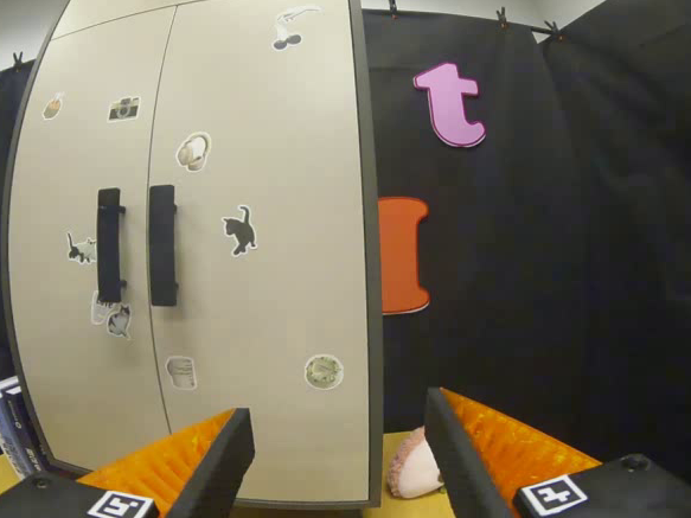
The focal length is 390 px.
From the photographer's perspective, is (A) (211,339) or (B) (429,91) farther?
(B) (429,91)

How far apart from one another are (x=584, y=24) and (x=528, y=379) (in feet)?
4.204

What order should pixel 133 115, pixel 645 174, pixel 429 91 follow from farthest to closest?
1. pixel 429 91
2. pixel 645 174
3. pixel 133 115

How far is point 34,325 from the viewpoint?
1.359ft

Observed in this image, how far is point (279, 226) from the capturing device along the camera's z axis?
0.419 m

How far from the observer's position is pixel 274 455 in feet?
1.392

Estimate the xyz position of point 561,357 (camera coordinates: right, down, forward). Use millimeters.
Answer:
(648, 340, 971)

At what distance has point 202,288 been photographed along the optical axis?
413 mm

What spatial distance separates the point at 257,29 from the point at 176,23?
0.447 ft

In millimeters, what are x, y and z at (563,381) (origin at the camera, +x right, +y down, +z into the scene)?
(673, 431, 972)

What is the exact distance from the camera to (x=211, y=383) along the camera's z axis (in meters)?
0.417

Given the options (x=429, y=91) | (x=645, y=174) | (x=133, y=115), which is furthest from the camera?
(x=429, y=91)

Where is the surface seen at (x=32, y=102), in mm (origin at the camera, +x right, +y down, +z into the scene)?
(-499, -279, 398)

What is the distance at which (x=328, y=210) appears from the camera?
1.387ft

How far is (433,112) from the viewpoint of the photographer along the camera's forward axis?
0.955 metres

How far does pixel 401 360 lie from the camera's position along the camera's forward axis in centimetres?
98.2

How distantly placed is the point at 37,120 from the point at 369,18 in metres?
1.009

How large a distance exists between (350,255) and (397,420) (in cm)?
80.6

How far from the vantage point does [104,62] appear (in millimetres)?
413

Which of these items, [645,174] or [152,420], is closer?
[152,420]

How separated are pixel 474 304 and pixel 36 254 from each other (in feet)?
3.223

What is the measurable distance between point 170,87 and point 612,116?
3.588 feet

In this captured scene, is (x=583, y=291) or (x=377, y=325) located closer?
(x=377, y=325)
